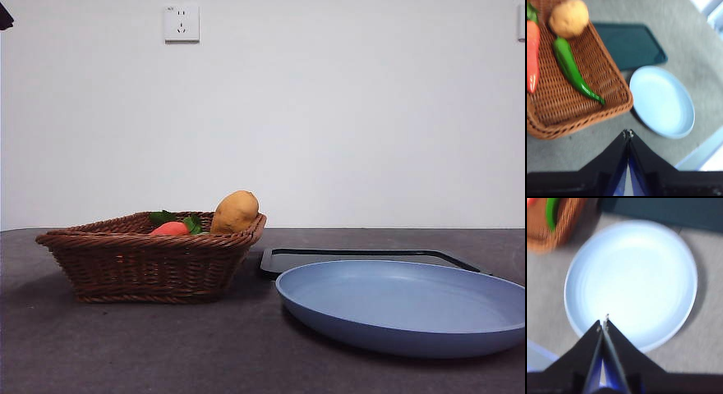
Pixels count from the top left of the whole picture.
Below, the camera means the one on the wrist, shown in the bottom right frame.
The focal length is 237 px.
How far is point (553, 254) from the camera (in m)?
0.45
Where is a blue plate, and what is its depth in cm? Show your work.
Position in the image: (630, 281)
Edge pixels: (569, 268), (695, 298)
Size in the image = √((695 − 569)² + (298 − 268)²) = 130 px
Physical size ≈ 20.1 cm
Depth = focal length × physical size / size in the image = 237 × 20.1 / 130 = 36.6 cm
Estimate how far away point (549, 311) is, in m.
0.41
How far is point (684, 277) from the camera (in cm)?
33.4
